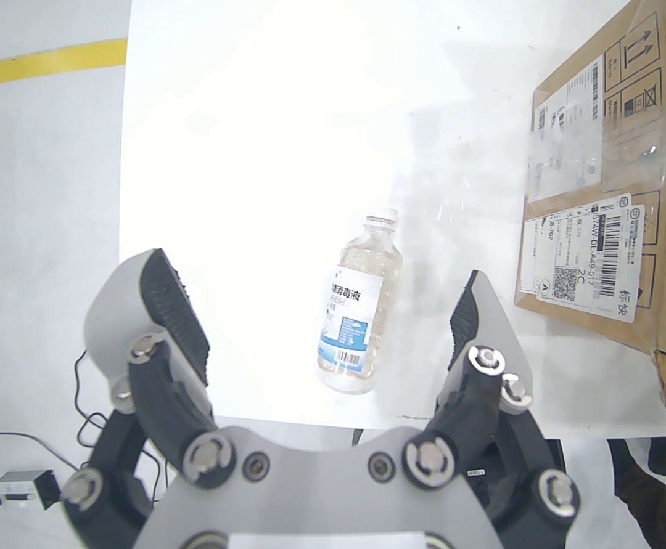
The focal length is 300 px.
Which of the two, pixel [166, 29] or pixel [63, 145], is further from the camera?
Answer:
Pixel [63, 145].
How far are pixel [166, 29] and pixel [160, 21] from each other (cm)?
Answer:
1.4 centimetres.
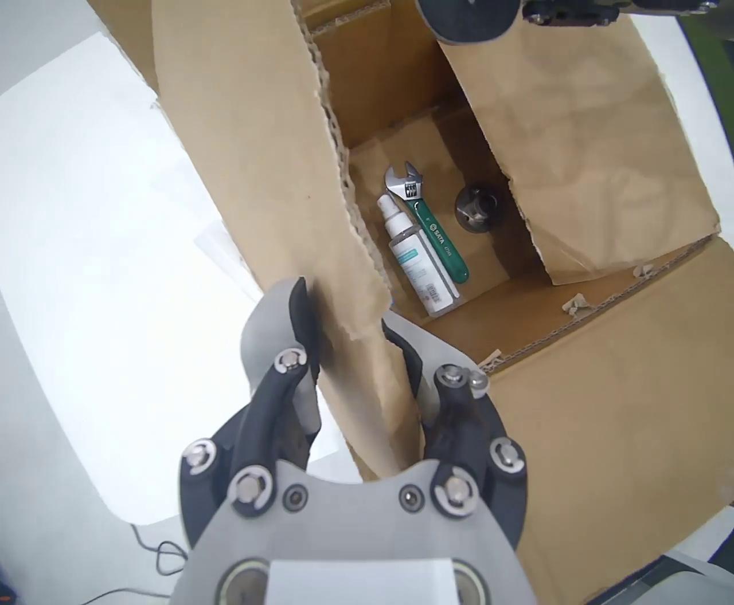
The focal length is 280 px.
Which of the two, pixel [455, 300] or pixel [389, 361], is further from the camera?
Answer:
Pixel [455, 300].
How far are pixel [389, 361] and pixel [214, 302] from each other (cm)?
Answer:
28.6 centimetres.
